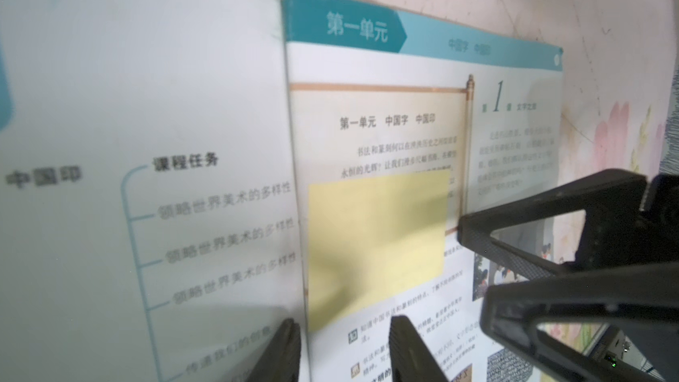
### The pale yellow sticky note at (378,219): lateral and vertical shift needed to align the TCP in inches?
Right 0.5 inches, up 1.0 inches

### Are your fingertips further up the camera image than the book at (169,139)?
No

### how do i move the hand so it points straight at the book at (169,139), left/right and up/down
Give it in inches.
Left 1.8 inches, up 2.6 inches

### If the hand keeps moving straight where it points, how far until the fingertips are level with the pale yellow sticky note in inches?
1.1 inches

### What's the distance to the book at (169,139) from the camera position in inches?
2.7 inches

